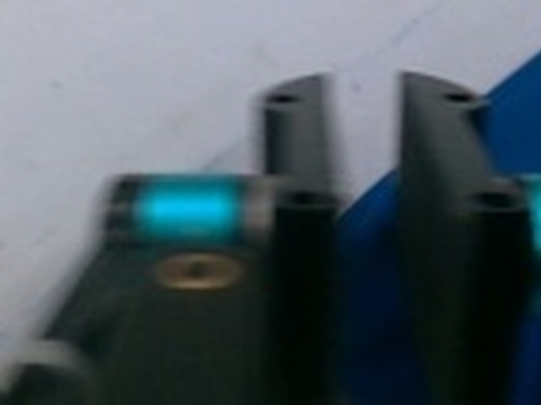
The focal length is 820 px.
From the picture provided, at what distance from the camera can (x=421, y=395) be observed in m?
0.094

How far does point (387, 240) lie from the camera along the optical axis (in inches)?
4.01

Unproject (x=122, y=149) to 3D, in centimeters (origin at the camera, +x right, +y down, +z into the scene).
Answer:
(-2.2, -0.8, 12.4)

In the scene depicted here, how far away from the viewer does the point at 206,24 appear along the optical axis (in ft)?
0.439

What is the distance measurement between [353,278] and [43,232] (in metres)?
0.047

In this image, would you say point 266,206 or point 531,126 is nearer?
point 266,206

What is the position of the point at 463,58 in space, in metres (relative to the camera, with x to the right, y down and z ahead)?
(0.031, -0.023, 0.131)

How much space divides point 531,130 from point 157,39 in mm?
60

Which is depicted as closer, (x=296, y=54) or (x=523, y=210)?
(x=523, y=210)

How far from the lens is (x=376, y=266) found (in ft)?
0.330

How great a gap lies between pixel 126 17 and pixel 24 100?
2.2cm

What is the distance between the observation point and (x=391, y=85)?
0.129 m

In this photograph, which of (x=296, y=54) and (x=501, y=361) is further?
(x=296, y=54)

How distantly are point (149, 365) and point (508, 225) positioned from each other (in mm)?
38

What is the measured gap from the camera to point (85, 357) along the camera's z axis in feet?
0.239

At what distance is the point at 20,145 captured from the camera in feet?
0.410

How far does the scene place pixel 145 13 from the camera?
0.441ft

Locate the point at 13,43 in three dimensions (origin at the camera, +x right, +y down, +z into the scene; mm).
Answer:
(-42, -26, 132)

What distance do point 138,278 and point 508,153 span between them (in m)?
0.057

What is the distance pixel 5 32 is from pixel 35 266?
0.041 m

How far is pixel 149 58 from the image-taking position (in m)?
0.131
